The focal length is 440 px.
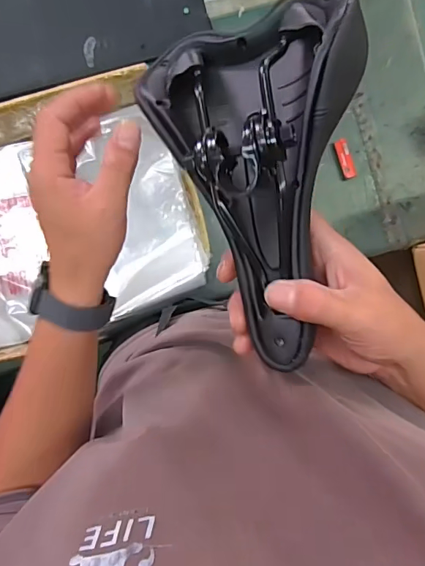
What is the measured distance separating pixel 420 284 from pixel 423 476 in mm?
690

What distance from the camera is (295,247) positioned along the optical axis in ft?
0.984

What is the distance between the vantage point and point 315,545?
21.0 cm

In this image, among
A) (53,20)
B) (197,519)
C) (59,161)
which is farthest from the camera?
(53,20)

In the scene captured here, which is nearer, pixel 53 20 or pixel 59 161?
pixel 59 161

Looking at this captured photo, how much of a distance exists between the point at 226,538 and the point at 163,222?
54.1 centimetres

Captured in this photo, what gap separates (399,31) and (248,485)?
894 millimetres

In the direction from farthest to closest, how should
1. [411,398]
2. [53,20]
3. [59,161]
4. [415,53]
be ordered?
[415,53] > [53,20] > [411,398] > [59,161]

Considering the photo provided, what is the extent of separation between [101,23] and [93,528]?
0.778 metres

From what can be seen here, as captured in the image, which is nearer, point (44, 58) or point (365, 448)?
point (365, 448)

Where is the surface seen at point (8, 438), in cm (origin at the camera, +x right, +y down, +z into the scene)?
(-17.8, 13.4, 37.4)

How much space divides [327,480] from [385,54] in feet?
2.777

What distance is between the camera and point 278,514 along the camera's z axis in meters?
0.226

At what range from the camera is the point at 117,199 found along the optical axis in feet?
1.030

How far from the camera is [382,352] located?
312 millimetres

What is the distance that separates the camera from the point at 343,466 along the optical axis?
253mm

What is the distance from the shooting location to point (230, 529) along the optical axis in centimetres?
22.1

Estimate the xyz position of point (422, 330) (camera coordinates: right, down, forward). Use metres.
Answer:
(0.145, 0.032, 0.312)

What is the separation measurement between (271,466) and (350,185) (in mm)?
692

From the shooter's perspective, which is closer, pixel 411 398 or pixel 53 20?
pixel 411 398

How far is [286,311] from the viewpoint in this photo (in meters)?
0.288

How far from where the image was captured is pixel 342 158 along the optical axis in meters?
0.822

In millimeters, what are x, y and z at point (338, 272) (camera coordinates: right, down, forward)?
(88, -8, 313)
